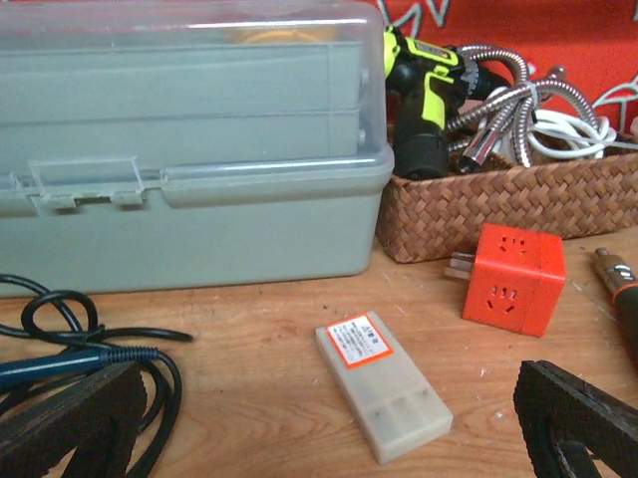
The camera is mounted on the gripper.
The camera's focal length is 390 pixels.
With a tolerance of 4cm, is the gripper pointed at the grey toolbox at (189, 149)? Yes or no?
no
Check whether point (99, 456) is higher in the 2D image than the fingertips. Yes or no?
no
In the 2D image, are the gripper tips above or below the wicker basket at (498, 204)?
below
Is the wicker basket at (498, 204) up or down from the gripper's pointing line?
down
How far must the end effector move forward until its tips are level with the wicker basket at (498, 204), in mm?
approx. 254mm
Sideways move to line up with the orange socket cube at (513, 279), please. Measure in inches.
right 5.0in
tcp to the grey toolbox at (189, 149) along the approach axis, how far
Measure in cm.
approx. 19.9cm
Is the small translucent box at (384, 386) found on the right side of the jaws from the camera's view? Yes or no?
yes
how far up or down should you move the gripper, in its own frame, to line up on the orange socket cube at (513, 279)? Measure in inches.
down 2.6in
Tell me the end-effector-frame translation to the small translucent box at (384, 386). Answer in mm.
right 34mm, down 110mm and forward 105mm
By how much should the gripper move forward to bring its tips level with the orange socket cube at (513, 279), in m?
approx. 0.161m
